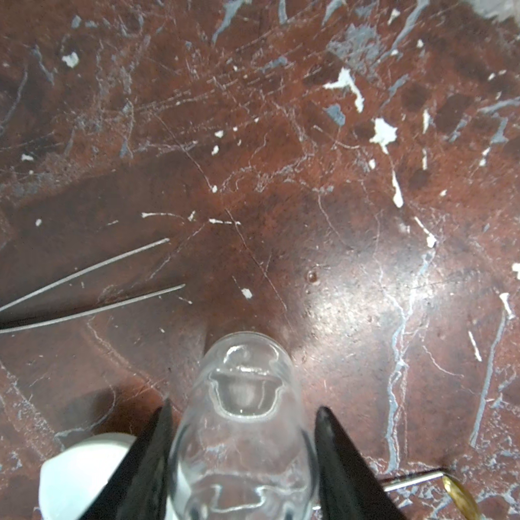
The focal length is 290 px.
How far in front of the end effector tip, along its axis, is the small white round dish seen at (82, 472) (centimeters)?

1.7

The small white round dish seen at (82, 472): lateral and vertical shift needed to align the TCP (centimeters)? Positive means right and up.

[-7.3, -5.4]

